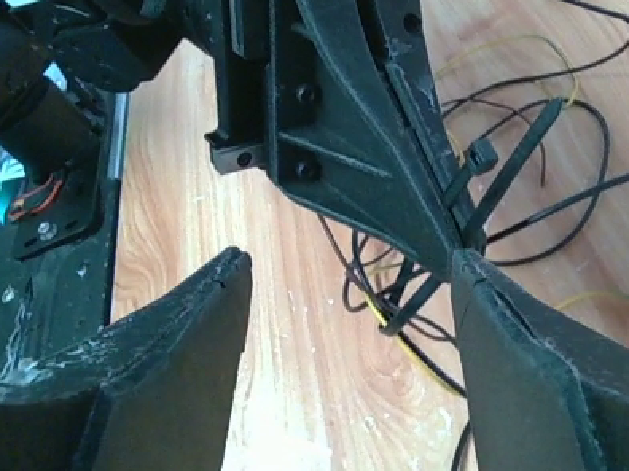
Prompt: the spot at 476,341 vs the spot at 437,126, which is further away
Response: The spot at 437,126.

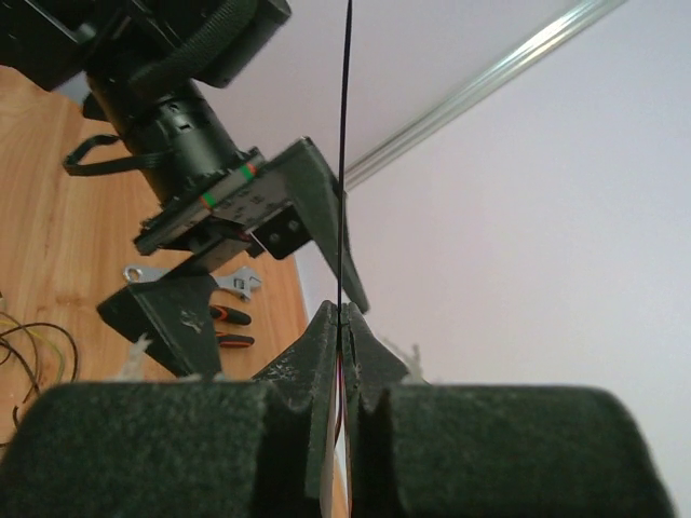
Prompt: the spot at 193,96 vs the spot at 502,264, which is further away
Response: The spot at 502,264.

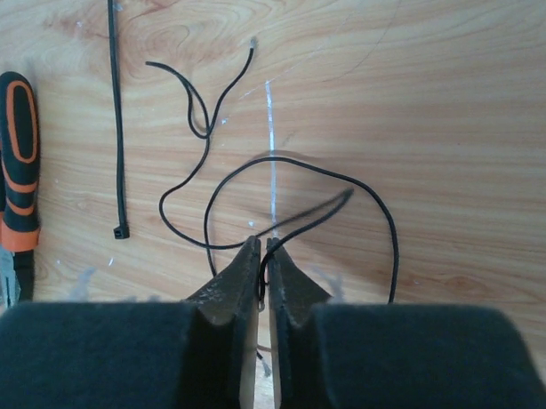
Prompt: the spot at 357,282 vs the spot at 233,244, which is further away
Response: The spot at 233,244.

